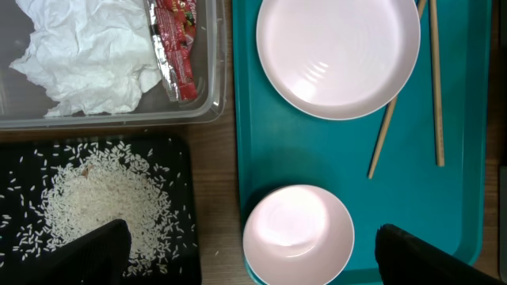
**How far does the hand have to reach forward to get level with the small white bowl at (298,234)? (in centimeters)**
~16.4 cm

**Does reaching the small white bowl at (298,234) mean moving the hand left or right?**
right

